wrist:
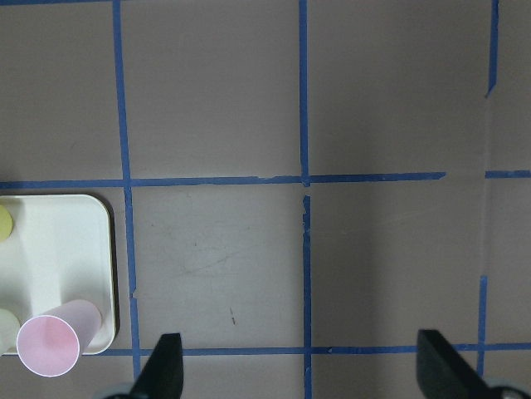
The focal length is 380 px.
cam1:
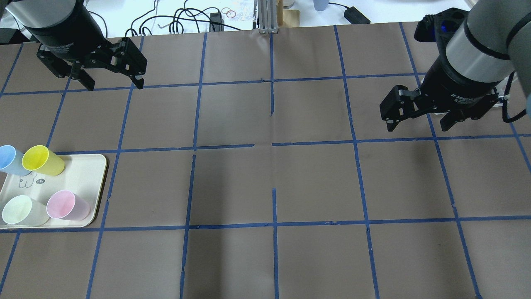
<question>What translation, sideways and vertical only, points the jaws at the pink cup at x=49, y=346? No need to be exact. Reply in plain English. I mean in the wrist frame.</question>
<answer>Needs 28 centimetres left and 15 centimetres down to point at the pink cup at x=49, y=346.</answer>
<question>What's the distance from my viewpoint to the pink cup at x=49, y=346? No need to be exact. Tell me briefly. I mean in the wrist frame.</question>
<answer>Around 47 centimetres.</answer>
